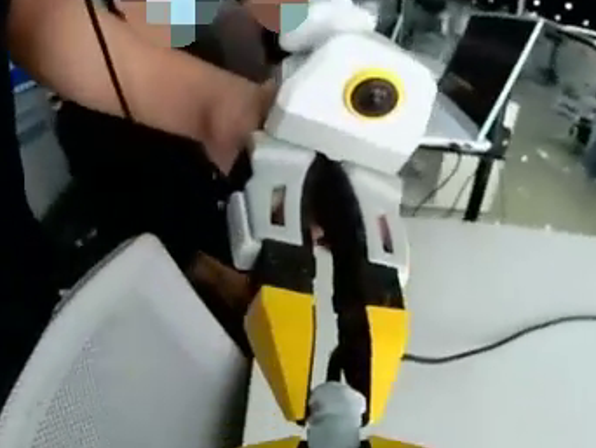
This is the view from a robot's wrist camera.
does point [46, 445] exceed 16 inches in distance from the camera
nope

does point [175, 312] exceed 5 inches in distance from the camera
yep

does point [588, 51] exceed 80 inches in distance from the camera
yep

